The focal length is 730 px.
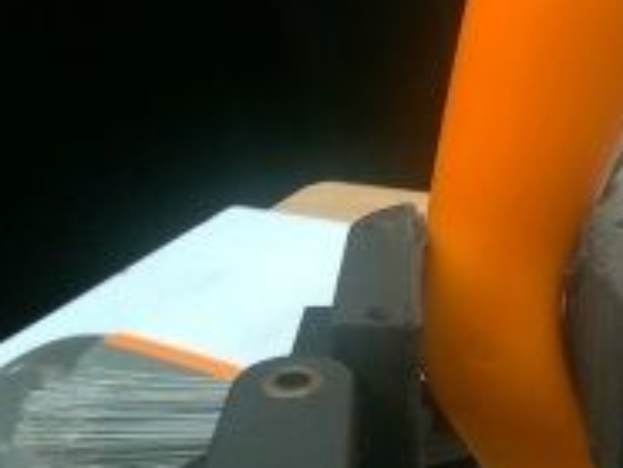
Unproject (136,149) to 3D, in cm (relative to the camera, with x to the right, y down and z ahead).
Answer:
(-28.1, -13.7, 128.9)

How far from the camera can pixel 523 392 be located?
0.090 metres

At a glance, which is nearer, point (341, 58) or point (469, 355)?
point (469, 355)

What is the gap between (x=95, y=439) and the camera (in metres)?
0.429

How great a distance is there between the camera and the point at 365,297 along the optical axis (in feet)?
0.260

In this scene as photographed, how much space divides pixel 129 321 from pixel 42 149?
0.694 metres

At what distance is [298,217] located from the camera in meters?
0.640

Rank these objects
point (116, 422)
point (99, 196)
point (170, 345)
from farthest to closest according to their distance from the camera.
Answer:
1. point (99, 196)
2. point (170, 345)
3. point (116, 422)

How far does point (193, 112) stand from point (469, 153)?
4.335ft

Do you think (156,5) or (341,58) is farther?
(341,58)

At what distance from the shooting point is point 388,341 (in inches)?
2.90

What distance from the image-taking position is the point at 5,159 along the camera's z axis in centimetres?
112.0

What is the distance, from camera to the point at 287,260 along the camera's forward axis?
1.874 feet

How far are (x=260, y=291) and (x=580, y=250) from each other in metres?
0.456

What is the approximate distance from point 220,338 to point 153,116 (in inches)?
34.50

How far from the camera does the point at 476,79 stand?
0.270 ft

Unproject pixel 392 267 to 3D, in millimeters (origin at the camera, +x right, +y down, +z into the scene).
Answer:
(10, 4, 86)

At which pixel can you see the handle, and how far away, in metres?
[553, 126], 0.080 metres
